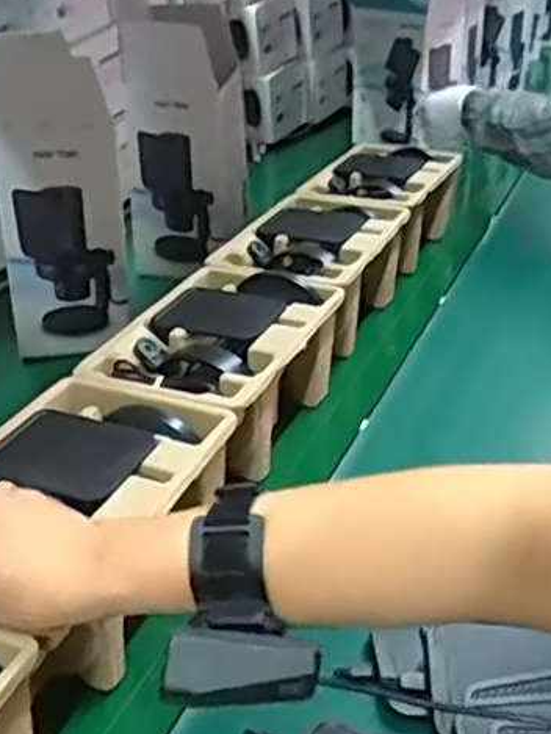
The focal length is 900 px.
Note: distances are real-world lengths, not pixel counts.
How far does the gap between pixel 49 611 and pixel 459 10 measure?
130.3 cm

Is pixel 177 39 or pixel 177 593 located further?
pixel 177 39

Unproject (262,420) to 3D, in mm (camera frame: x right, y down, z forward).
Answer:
(-11, 42, 706)

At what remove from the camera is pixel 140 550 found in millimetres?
440

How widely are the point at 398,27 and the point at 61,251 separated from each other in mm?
792

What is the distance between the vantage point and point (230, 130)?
1053 mm

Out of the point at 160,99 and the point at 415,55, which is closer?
the point at 160,99

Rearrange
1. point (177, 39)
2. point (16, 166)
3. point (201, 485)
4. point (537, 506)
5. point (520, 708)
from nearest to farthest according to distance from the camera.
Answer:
1. point (537, 506)
2. point (520, 708)
3. point (201, 485)
4. point (16, 166)
5. point (177, 39)

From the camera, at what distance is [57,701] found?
546 millimetres

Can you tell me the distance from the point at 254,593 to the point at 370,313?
0.60 meters

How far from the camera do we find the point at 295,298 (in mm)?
777

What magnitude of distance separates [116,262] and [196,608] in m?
0.52

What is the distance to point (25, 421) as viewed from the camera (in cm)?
63.2

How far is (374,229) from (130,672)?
1.729ft

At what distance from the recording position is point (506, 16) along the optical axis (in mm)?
1722

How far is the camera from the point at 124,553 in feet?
1.44

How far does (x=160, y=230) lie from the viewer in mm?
1063

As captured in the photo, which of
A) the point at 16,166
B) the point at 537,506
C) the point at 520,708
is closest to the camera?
the point at 537,506

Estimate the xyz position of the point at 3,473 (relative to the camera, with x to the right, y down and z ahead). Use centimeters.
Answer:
(-17.2, 6.7, 57.0)

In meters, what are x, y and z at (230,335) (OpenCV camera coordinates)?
(-0.036, -0.026, 0.728)

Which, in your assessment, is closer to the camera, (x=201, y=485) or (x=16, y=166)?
(x=201, y=485)

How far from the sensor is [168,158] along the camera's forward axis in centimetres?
101.5

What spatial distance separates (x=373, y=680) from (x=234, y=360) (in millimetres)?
274
